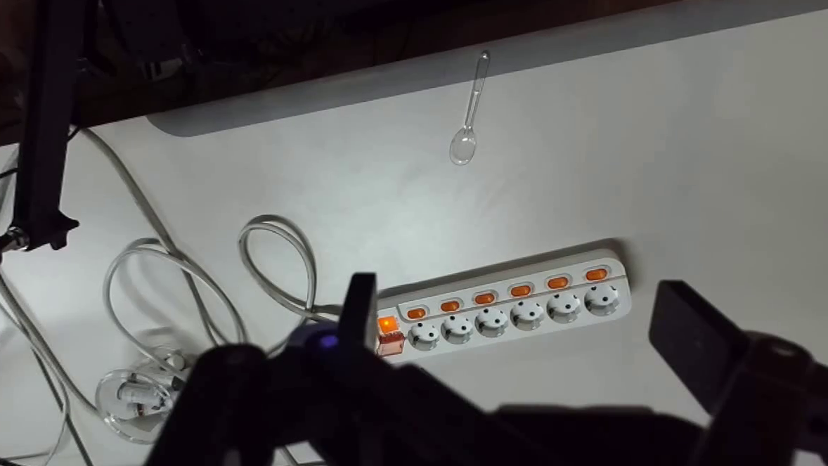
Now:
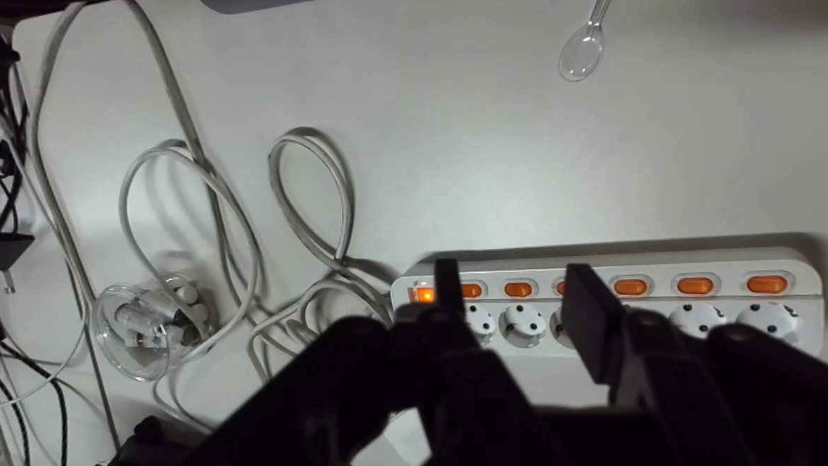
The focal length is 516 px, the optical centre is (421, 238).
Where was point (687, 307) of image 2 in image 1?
[556, 296]
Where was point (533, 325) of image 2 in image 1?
[463, 327]
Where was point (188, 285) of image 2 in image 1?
[174, 354]
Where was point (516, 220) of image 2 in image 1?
[438, 258]
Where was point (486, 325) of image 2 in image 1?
[431, 334]
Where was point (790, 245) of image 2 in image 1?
[605, 247]
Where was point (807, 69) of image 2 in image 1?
[594, 145]
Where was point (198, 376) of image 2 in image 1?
hidden
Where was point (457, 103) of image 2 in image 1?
[384, 185]
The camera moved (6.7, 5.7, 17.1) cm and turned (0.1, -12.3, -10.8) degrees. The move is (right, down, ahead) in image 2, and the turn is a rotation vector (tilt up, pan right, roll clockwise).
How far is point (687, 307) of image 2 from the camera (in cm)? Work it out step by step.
In image 1: (556, 296)
Lens distortion: small
Corrected for the turn = (556, 296) rotated by (-0.1, 12.3, 10.8) degrees = (668, 339)
Disparity in y = 339 - 307 = 32 px
Pixels from centre = 339 - 238 = 101 px
Depth = (focal length * move down - pixels from centre * move ahead) / disparity = (516 * 5.7 - 101 * 17.1) / 32 = (2941.2 - 1727.1) / 32 = 1214.1 / 32 = 37.9 cm
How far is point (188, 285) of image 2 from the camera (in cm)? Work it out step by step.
In image 1: (174, 354)
Lens distortion: small
Corrected for the turn = (174, 354) rotated by (-0.1, 12.3, 10.8) degrees = (283, 311)
Disparity in x = 283 - 188 = 95 px
Pixels from centre = 283 - 421 = -138 px
Depth = (focal length * move right - pixels from centre * move ahead) / disparity = (516 * 6.7 - (-138) * 17.1) / 95 = (3457.2 - (-2359.8)) / 95 = 5817 / 95 = 61.2 cm
